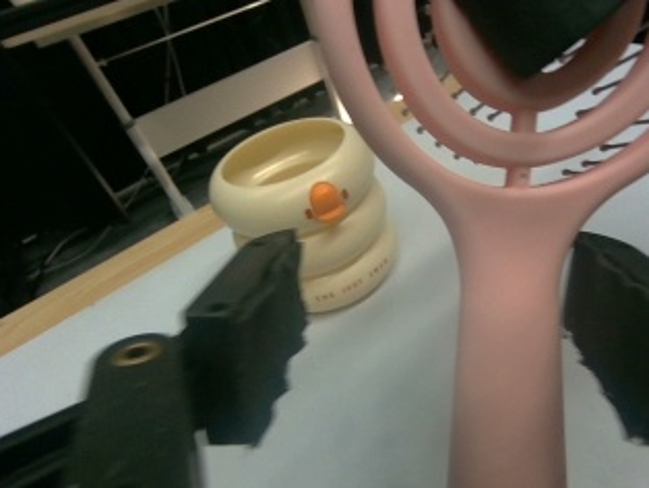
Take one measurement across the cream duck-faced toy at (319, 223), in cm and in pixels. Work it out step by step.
Real span ≈ 12.8 cm
Opposite edges: (261, 132), (365, 294)
Span in pixels = √((365 - 261)² + (294 - 132)²) = 193 px
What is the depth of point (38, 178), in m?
1.44
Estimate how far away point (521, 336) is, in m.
0.09
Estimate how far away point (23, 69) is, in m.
1.23
